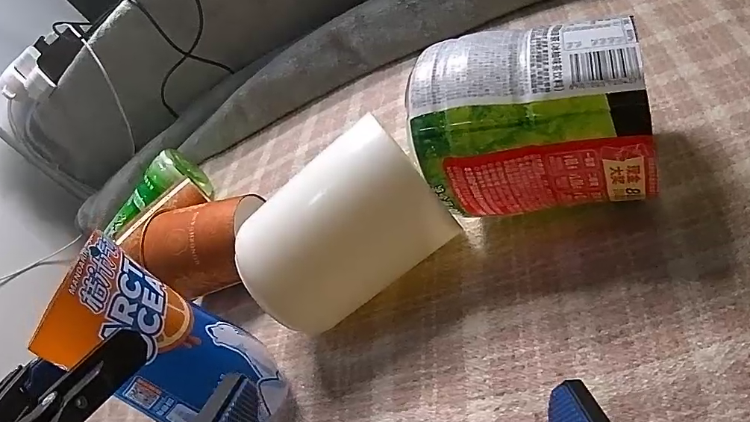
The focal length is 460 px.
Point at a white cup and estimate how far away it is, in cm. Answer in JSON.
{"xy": [357, 217], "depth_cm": 18.9}
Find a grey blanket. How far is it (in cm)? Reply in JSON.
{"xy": [448, 1], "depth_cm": 30.7}
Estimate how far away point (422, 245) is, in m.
0.20
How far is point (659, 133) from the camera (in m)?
0.19
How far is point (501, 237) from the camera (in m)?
0.21
